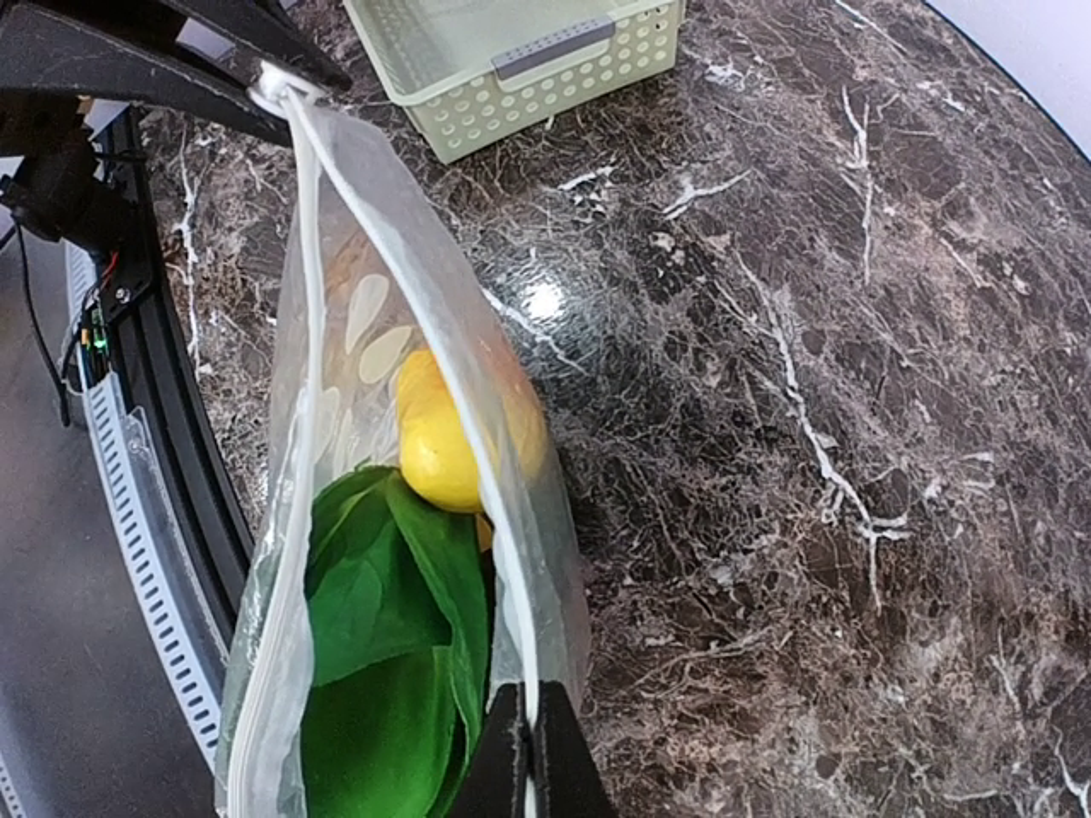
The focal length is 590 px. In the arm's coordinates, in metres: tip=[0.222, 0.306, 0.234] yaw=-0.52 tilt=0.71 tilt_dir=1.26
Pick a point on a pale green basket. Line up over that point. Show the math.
Pale green basket: at (479, 69)
Going straight down, the gripper lands at: (604, 602)
Gap right in the picture ~ -0.055 m
Gap up in the picture ~ 0.299 m
Picture right, in the arm's axes = (cos(yaw), sin(yaw)) = (cos(-0.52), sin(-0.52)) = (0.868, -0.497)
Picture up, in the arm's axes = (-sin(yaw), cos(yaw)) = (0.497, 0.868)
Move = gap right * picture right + gap up * picture up = -0.055 * (0.868, -0.497) + 0.299 * (0.497, 0.868) = (0.101, 0.287) m
New position = tip + move = (0.222, 0.306) + (0.101, 0.287) = (0.323, 0.593) m
Distance to move = sqrt(0.101**2 + 0.287**2) = 0.304 m
Lined up already (within 0.02 m)? 0.304 >= 0.02, so no
